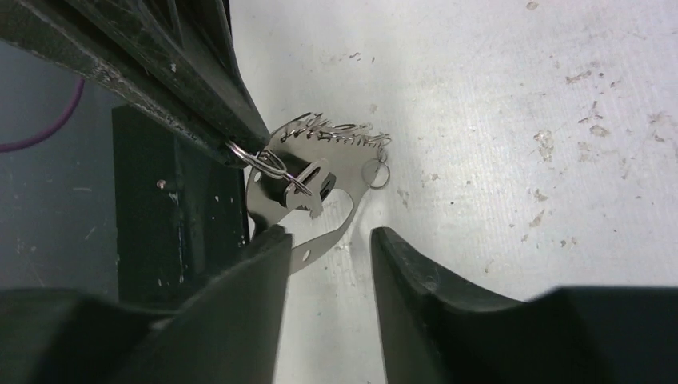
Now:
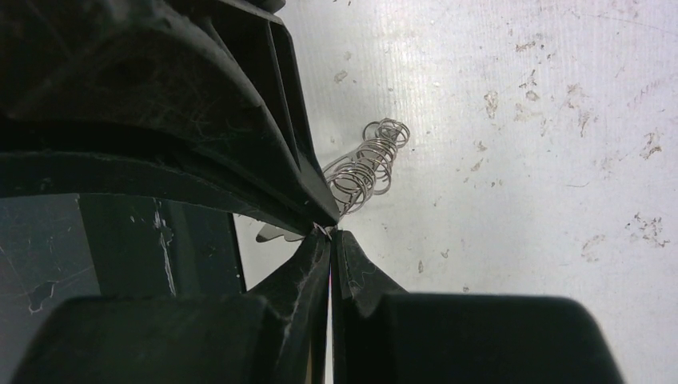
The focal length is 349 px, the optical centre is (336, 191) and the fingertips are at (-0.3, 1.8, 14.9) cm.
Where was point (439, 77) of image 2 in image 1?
[475, 120]
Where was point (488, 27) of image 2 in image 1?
[527, 63]
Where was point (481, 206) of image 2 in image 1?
[550, 274]
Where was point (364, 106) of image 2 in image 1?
[392, 157]
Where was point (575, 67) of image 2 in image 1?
[653, 93]
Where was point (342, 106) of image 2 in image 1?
[368, 159]
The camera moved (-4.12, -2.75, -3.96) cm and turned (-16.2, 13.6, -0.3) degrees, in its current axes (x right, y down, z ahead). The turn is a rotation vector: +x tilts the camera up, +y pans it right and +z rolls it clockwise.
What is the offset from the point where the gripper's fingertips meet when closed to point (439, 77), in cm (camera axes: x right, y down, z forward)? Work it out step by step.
In image 1: (475, 120)
Lens distortion: small
Without the rotation = (475, 120) rotated by (16.2, -13.6, 0.3) degrees = (395, 17)
Disparity in y = 17 - 77 = -60 px
Pixels from centre = 17 - 191 = -174 px
Depth = (focal length * move down - pixels from centre * move ahead) / disparity = (349 * (-2.75) - (-174) * (-3.96)) / (-60) = (-959.75 - 689.04) / (-60) = -1648.79 / (-60) = 27.5 cm
Right of the camera = (x - centre x) * depth / focal length = (439 - 336) * 27.5 / 349 = 8.1 cm
Down from the camera = (y - centre y) * depth / focal length = (77 - 191) * 27.5 / 349 = -9.0 cm
From the fingertips = (right, down, depth) - fingertips = (8.1, -9.0, 27.5) - (-0.3, 1.8, 14.9) = (8.4, -10.8, 12.6) cm
Would closing now pinch that exact spot? no
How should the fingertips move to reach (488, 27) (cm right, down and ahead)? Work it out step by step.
In image 1: (527, 63)
Lens distortion: small
Without the rotation = (527, 63) rotated by (16.2, -13.6, 0.3) degrees = (451, -44)
Disparity in y = -44 - 27 = -71 px
Pixels from centre = -44 - 191 = -235 px
Depth = (focal length * move down - pixels from centre * move ahead) / disparity = (349 * (-2.75) - (-235) * (-3.96)) / (-71) = (-959.75 - 930.6) / (-71) = -1890.35 / (-71) = 26.6 cm
Right of the camera: about 11.7 cm
Down from the camera: about -12.6 cm
From the fingertips = (right, down, depth) - fingertips = (11.7, -12.6, 26.6) - (-0.3, 1.8, 14.9) = (12.0, -14.4, 11.7) cm
Would closing now pinch that exact spot? no
